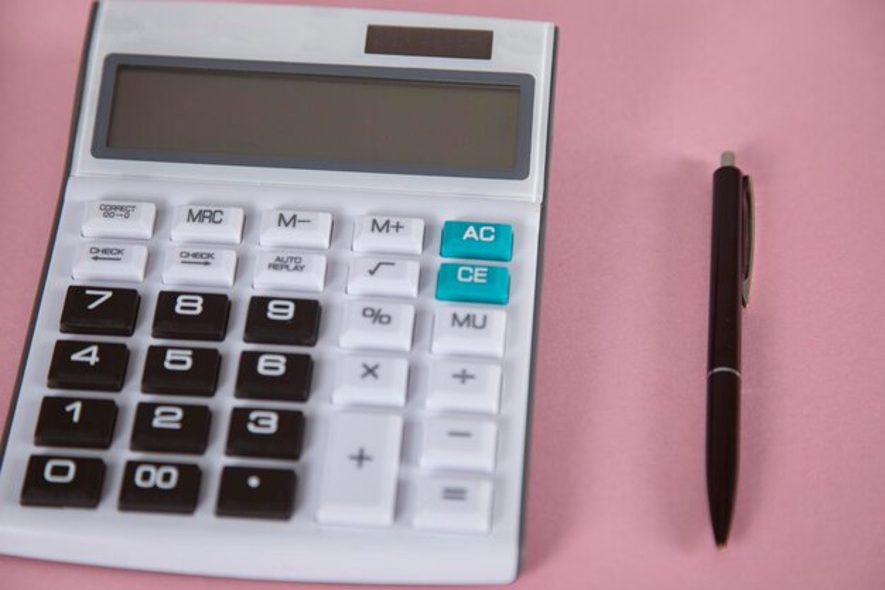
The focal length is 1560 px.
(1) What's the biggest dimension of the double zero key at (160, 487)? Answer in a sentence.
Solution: In the real world, the longest dimension of the double zero key at (160, 487) is about 2 centimetres.
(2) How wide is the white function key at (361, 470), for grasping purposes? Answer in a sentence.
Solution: For the white function key at (361, 470), the width is 2 centimetres.
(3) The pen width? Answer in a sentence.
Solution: The width of the pen is 1 centimetre.
